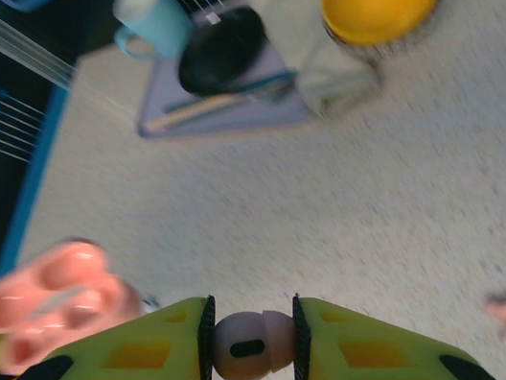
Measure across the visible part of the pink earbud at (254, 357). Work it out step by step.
Physical size ~ 1.8 cm
Endpoints: (214, 357), (293, 357)
Apparent size = 293 - 214 = 79 px
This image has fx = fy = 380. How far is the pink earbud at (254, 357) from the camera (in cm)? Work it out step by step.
Distance from the camera = focal length * physical size / apparent size = 380 * 1.8 / 79 = 8.7 cm
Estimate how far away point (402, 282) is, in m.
0.334
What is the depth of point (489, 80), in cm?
35.7
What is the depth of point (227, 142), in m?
0.499
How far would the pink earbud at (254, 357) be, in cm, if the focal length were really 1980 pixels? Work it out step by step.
Distance from the camera = focal length * physical size / apparent size = 1980 * 1.8 / 79 = 45.1 cm
